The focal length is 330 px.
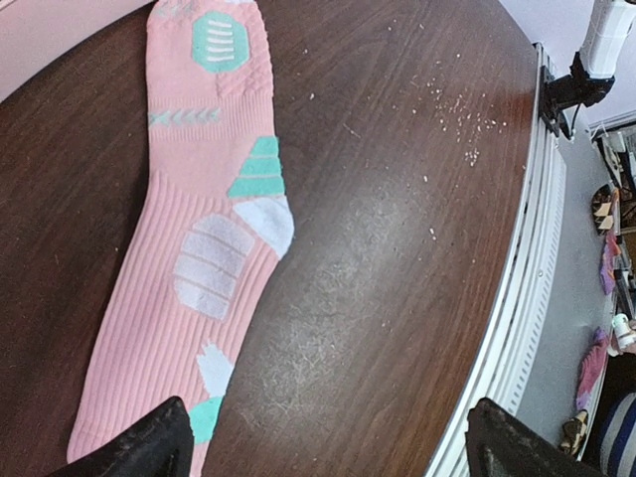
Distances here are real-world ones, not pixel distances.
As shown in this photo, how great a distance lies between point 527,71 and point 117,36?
660mm

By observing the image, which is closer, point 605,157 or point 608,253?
point 608,253

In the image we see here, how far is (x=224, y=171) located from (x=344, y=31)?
20.1cm

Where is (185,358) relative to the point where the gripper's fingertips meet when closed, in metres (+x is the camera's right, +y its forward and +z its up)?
(-0.085, 0.087, -0.012)

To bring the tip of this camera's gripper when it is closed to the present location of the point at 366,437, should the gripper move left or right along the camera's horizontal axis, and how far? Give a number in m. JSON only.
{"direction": "right", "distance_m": 0.031}

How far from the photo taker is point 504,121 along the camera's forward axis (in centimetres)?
41.1

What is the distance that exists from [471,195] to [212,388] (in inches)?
12.33

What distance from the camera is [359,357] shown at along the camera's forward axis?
248 mm

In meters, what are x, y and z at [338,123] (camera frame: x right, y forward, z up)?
(0.010, 0.264, 0.103)

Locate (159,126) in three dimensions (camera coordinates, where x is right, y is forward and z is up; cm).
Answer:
(-10.8, 18.9, 7.9)

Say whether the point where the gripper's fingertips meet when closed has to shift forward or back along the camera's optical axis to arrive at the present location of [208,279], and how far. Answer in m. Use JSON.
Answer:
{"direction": "forward", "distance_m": 0.097}

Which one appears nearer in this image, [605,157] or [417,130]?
[417,130]

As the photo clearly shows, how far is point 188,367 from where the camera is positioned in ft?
0.592

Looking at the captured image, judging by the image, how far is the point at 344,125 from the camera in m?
0.266

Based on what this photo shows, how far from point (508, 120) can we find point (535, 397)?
399 mm

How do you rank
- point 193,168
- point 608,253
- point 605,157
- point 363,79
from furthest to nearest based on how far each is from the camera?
point 605,157, point 608,253, point 363,79, point 193,168

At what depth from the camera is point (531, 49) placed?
557 mm

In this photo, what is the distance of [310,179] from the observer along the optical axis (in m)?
0.245

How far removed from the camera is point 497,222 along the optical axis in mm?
363

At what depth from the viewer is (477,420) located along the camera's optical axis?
8.7 cm

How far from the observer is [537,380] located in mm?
380

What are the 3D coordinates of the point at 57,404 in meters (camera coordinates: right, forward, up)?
(-0.163, 0.142, -0.094)

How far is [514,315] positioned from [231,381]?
1.097 feet

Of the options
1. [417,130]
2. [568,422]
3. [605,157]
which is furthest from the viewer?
[605,157]

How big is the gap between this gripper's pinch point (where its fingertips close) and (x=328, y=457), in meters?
0.171

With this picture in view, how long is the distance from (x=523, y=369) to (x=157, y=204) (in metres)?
0.437
